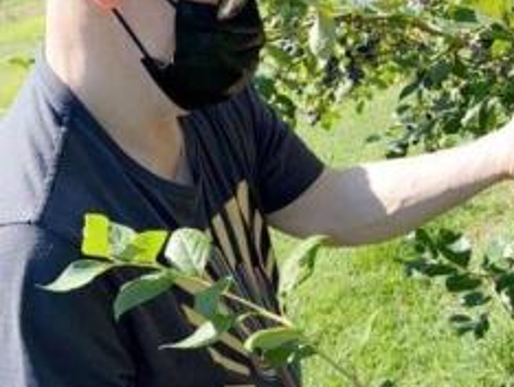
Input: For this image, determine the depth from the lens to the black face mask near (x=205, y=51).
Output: 5.5 ft
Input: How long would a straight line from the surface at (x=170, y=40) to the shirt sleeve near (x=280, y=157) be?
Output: 1.0 ft
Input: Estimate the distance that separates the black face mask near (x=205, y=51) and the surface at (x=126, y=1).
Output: 0.3 ft
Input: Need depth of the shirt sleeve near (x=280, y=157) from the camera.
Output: 6.3 ft
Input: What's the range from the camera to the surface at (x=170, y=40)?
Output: 5.4 ft
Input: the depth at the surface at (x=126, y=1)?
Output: 5.3 ft
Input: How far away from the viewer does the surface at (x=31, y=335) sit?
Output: 4.9 ft
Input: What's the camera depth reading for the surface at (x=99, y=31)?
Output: 5.2 ft
